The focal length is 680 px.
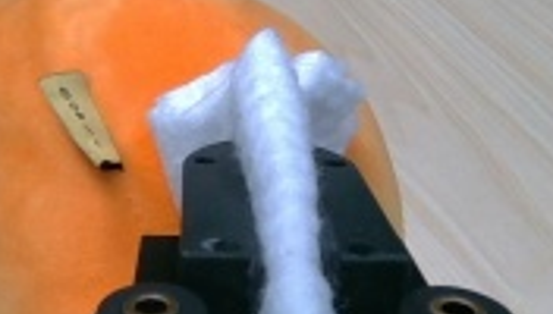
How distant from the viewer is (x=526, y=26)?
1.164 feet

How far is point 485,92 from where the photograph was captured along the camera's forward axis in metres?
0.314

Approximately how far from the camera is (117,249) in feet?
0.355

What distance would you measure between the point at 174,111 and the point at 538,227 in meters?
0.185

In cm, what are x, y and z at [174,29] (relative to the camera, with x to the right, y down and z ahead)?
(-2.2, -2.7, 14.1)

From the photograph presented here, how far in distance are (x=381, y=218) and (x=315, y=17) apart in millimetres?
266

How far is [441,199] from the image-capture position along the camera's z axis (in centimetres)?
26.4

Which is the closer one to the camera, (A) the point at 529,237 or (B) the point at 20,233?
(B) the point at 20,233

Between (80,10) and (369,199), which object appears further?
(80,10)

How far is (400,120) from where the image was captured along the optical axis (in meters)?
0.293

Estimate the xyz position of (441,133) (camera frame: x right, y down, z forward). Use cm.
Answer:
(6.6, -1.0, 29.0)

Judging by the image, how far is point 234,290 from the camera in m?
0.076

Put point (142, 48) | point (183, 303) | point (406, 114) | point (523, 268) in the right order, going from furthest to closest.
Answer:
1. point (406, 114)
2. point (523, 268)
3. point (142, 48)
4. point (183, 303)

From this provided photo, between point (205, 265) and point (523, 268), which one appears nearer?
point (205, 265)

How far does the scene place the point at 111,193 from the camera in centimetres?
11.2

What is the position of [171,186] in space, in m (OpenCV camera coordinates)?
(-0.018, 0.005, 0.115)

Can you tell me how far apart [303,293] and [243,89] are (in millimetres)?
39

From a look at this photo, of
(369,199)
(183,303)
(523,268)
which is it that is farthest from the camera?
(523,268)

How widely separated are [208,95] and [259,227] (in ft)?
0.121

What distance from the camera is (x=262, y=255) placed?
0.275 feet

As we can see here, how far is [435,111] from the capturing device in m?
0.300

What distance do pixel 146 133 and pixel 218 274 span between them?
51 millimetres
